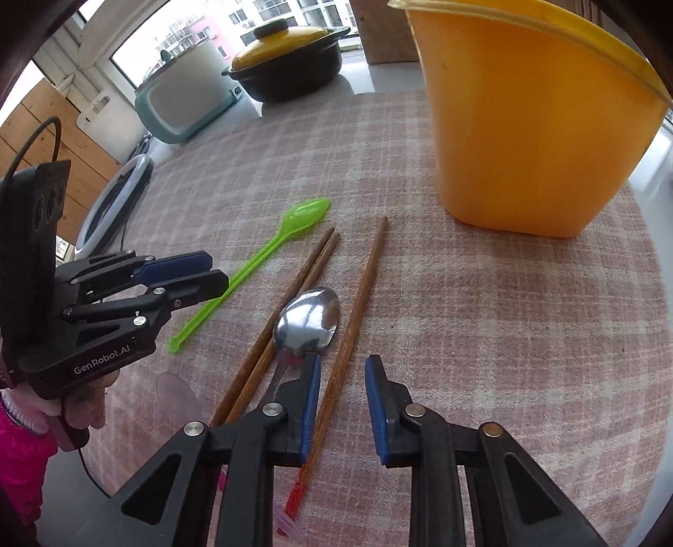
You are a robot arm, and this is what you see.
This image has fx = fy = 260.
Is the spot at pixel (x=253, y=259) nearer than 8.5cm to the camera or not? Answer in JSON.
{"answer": false}
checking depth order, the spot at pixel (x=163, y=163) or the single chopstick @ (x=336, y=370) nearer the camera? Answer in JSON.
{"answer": "single chopstick @ (x=336, y=370)"}
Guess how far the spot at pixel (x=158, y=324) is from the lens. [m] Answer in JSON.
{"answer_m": 0.105}
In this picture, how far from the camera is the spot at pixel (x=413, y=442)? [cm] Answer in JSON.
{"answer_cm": 6.7}
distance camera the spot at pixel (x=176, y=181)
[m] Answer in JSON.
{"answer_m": 0.285}
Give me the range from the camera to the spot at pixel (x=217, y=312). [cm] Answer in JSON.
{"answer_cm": 18.1}
